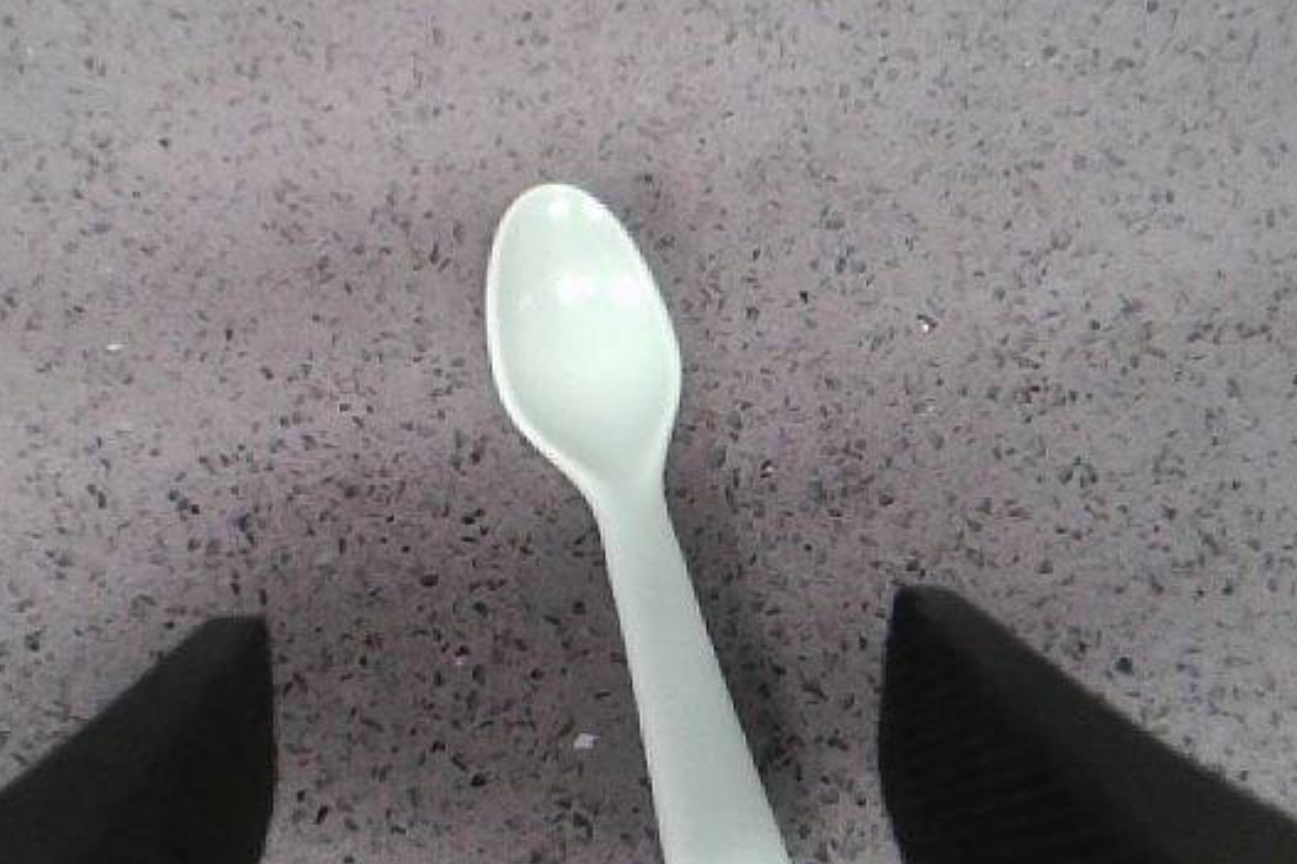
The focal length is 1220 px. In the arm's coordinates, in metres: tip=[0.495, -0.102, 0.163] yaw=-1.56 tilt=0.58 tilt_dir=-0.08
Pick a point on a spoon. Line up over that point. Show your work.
Spoon: at (638, 577)
Spot straight below the gripper: (518, 658)
Gap right in the picture ≈ 0.020 m
Gap up in the picture ≈ 0.015 m
Picture right, in the arm's axes = (cos(yaw), sin(yaw)) = (cos(-1.56), sin(-1.56)) = (0.011, -1.000)
Picture up, in the arm's axes = (-sin(yaw), cos(yaw)) = (1.000, 0.011)
Move = gap right · picture right + gap up · picture up = 0.020 · (0.011, -1.000) + 0.015 · (1.000, 0.011) = (0.015, -0.020) m
Target = tip + move = (0.495, -0.102) + (0.015, -0.020) = (0.510, -0.122) m
Length of the move = √(0.015² + (-0.020)²) = 0.025 m
Already lined up (within 0.02 m)? 0.025 ≥ 0.02, so no
